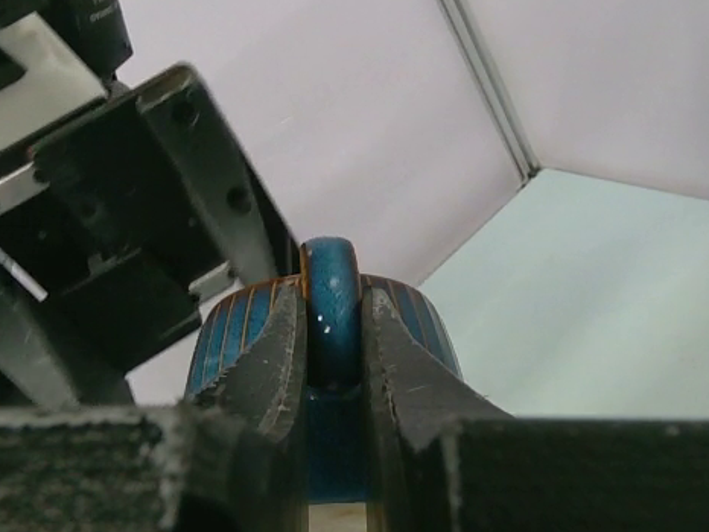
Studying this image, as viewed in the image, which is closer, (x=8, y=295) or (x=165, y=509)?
(x=165, y=509)

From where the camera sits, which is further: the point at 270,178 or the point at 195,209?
the point at 270,178

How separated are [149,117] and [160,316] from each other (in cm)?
7.6

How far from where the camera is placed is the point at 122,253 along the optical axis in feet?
0.68

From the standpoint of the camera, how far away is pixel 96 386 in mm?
201

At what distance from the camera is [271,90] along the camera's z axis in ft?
2.69

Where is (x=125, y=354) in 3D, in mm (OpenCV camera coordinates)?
(-85, 33, 220)

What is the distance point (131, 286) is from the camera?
8.34 inches

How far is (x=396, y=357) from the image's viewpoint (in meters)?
0.10

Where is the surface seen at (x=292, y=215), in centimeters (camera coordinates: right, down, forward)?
(-9.3, -7.7, 89.4)

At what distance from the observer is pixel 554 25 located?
30.95 inches

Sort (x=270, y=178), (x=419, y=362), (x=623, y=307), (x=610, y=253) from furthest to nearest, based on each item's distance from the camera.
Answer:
1. (x=270, y=178)
2. (x=610, y=253)
3. (x=623, y=307)
4. (x=419, y=362)

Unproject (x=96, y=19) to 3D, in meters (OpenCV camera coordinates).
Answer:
(-0.105, -0.100, 0.233)

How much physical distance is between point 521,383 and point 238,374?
0.68 meters

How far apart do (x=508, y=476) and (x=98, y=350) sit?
8.07 inches

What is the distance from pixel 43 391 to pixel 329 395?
0.12 metres

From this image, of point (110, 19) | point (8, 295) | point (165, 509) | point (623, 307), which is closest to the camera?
point (165, 509)

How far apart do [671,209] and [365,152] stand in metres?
0.44

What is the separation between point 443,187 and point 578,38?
326mm

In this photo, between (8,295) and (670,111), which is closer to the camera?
(8,295)

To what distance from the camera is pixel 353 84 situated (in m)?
0.88

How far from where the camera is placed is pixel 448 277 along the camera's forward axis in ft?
3.11

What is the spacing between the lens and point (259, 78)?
0.81m
